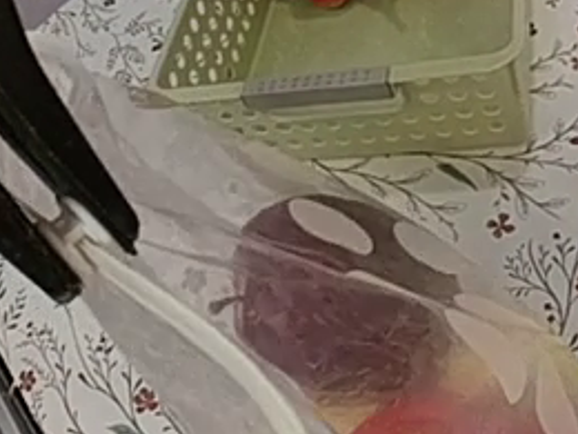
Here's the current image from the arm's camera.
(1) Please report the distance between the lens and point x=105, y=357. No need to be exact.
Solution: 44 cm.
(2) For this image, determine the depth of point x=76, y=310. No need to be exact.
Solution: 47 cm.
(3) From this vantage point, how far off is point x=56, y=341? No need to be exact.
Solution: 46 cm.
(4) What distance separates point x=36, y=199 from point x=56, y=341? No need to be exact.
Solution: 36 cm.
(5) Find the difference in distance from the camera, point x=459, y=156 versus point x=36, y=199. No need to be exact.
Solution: 29 cm.
